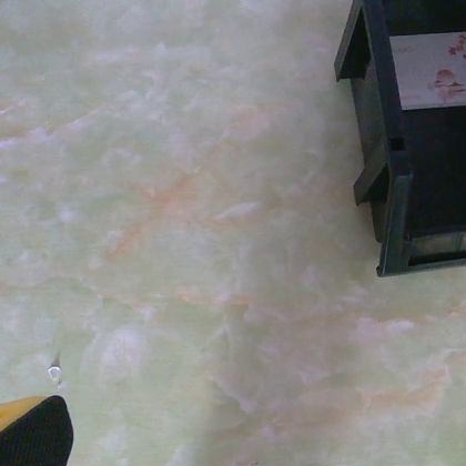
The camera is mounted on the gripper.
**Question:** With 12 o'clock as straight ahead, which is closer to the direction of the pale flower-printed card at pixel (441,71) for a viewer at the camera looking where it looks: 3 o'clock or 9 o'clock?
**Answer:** 3 o'clock

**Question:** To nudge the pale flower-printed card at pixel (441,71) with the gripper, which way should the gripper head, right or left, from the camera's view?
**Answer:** right

